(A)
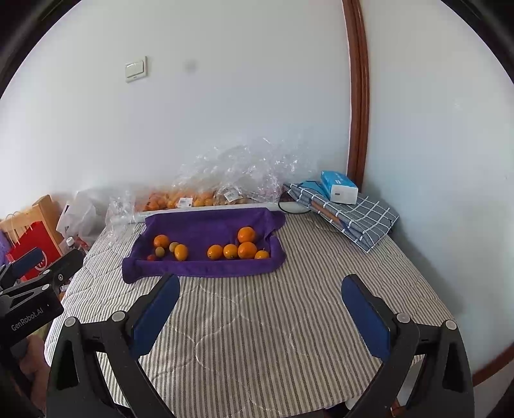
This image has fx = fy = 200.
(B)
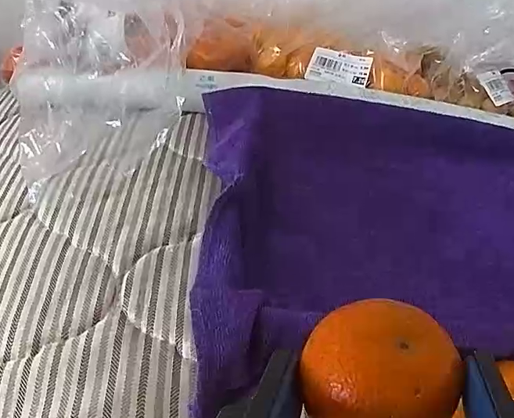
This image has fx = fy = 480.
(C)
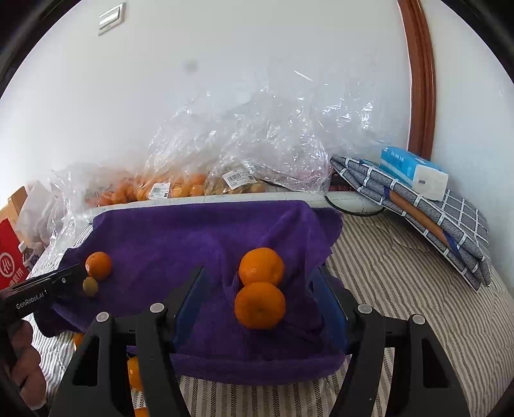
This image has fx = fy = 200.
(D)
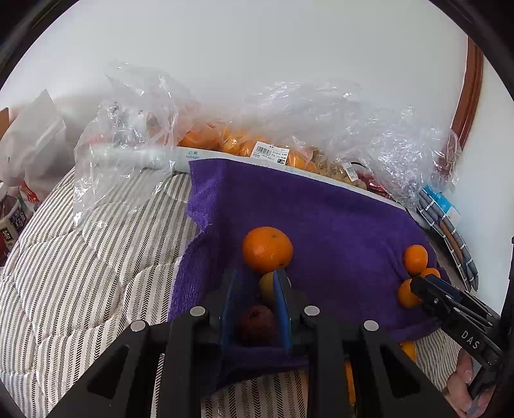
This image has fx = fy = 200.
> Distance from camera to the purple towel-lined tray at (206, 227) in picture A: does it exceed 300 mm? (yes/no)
yes
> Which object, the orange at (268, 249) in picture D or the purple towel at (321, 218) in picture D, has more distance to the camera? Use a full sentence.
For the orange at (268, 249) in picture D versus the purple towel at (321, 218) in picture D, the deeper object is the purple towel.
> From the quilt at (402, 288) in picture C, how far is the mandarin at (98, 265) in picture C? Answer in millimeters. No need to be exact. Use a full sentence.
The mandarin at (98, 265) in picture C lies at a distance from the quilt at (402, 288) in picture C of about 377 mm.
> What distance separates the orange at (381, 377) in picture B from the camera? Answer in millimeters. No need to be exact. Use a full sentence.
The orange at (381, 377) in picture B is at a depth of 101 mm.
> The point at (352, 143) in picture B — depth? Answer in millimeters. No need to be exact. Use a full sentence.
The point at (352, 143) in picture B lies at roughly 359 mm from the camera.
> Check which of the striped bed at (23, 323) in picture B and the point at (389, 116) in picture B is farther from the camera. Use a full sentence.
Between the striped bed at (23, 323) in picture B and the point at (389, 116) in picture B, the one lying at greater depth is the point at (389, 116) in picture B.
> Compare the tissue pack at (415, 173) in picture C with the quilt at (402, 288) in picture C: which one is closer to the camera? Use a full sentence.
Between the tissue pack at (415, 173) in picture C and the quilt at (402, 288) in picture C, the one closer to the camera is the quilt.
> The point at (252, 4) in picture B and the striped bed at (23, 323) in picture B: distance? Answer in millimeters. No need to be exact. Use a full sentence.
distance from the point at (252, 4) in picture B to the striped bed at (23, 323) in picture B is roughly 375 mm
